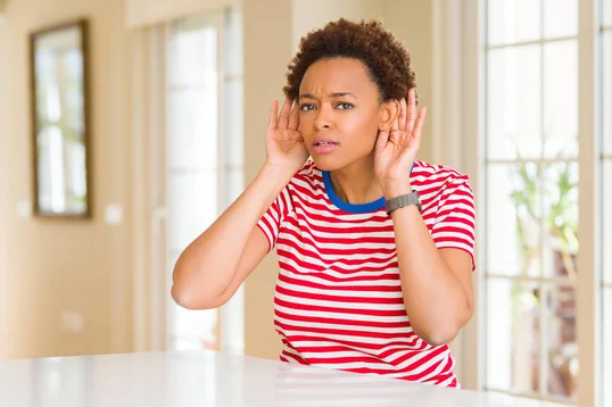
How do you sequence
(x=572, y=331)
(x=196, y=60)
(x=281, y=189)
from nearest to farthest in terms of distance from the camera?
(x=281, y=189)
(x=572, y=331)
(x=196, y=60)

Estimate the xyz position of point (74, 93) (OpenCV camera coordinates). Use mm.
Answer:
(-1400, -664, 5767)

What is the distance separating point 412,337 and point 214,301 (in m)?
0.42

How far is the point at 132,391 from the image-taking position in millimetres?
1281

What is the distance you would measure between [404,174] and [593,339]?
66.8 inches

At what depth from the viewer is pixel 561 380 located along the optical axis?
334 cm

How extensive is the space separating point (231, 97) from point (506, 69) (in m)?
1.62

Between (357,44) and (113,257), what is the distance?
3.83m

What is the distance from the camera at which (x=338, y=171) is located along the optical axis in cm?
185

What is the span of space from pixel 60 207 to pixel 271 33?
102 inches

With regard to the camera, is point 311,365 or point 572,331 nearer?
point 311,365

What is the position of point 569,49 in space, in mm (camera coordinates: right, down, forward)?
(899, -526, 3277)

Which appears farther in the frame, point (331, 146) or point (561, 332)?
point (561, 332)

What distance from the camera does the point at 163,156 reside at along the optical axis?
206 inches

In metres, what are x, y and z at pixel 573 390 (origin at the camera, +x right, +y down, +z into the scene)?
(0.92, 0.64, 3.30)

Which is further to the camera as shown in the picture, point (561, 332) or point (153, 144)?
point (153, 144)

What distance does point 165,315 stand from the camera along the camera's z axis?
17.1 ft

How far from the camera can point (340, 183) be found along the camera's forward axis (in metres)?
1.84

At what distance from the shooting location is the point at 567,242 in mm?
3309

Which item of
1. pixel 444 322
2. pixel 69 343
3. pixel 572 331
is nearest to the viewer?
pixel 444 322

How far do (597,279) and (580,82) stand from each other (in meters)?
0.66

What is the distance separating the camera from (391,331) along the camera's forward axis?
1.67m

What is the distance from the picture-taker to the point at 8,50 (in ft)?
21.3
